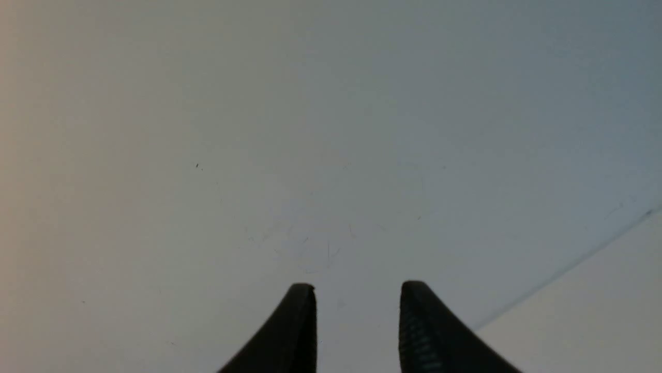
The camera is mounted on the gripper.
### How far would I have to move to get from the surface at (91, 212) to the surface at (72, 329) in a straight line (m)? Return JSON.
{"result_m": 0.180}

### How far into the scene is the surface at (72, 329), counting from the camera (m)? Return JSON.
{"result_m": 0.646}

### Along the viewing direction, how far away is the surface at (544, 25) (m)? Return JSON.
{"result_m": 0.490}

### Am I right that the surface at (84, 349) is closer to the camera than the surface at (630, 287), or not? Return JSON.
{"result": false}

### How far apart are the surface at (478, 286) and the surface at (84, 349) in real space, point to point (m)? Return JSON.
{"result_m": 0.542}

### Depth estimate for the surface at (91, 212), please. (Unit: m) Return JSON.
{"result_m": 0.592}

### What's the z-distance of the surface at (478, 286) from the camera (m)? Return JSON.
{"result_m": 0.586}

